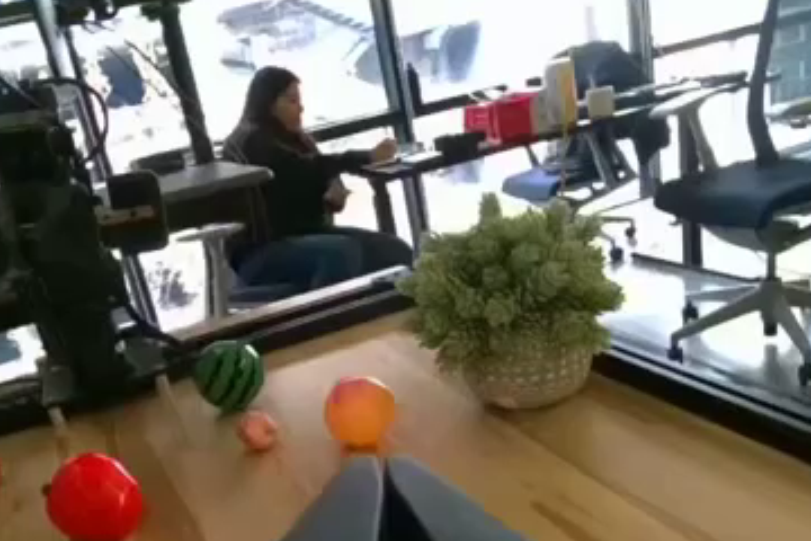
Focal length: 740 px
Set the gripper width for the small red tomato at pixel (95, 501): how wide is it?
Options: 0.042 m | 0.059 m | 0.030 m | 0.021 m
0.059 m
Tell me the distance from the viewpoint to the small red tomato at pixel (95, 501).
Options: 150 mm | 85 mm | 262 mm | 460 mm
460 mm
